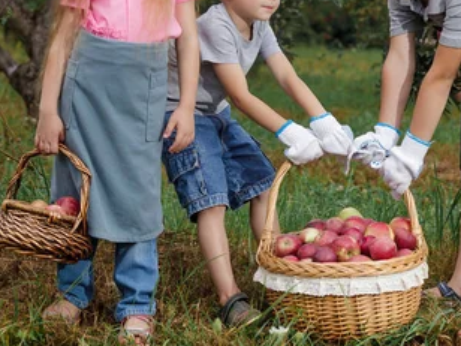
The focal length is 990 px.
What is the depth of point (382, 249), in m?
2.773
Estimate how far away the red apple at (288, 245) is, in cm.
285.2
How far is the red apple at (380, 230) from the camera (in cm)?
288.1
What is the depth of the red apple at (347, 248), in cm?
277.3
